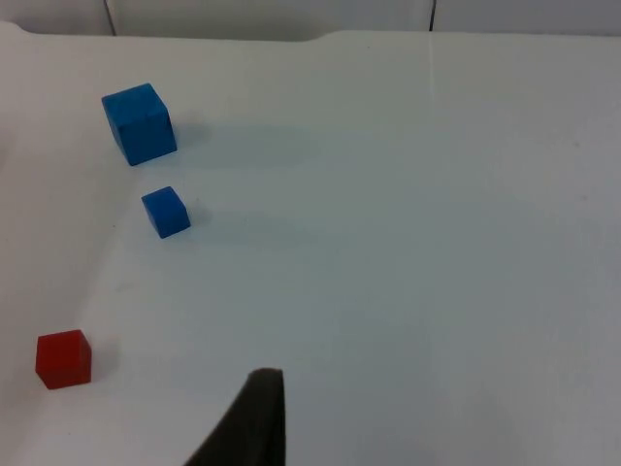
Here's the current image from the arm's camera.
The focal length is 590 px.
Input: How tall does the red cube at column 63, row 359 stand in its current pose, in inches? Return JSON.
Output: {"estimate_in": 1.1}
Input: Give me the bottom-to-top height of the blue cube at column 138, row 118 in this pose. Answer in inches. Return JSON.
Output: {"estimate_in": 2.2}
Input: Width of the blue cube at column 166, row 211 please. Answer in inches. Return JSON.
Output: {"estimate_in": 1.2}
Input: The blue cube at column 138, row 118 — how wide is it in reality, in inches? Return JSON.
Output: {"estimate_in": 2.1}
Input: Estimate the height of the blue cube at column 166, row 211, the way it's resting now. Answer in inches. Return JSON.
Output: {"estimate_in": 1.1}
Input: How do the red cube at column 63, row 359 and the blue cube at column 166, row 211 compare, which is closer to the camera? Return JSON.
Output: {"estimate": "red cube"}
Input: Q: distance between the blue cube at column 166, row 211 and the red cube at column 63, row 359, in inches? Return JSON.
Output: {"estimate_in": 6.0}
